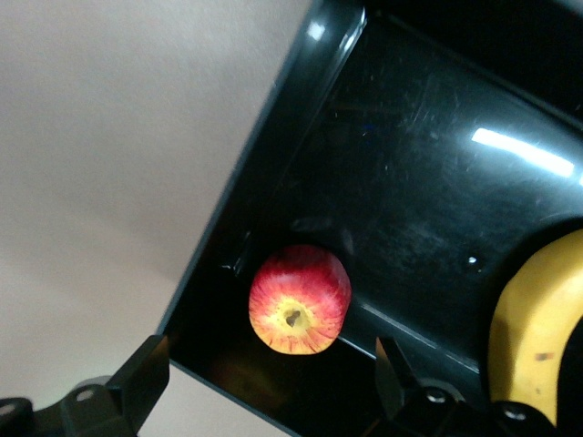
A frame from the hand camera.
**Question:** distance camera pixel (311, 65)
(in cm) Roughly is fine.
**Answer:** Its depth is about 18 cm.

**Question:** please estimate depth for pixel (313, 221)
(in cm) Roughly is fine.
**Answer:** Roughly 27 cm.

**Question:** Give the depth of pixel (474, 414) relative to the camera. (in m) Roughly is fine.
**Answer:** Around 0.10 m.

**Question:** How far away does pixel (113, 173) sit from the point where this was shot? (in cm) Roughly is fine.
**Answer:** Pixel (113, 173) sits about 29 cm away.

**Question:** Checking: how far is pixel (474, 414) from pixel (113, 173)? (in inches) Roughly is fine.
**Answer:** Around 12 in.

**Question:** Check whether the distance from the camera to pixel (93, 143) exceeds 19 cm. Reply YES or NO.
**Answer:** YES.

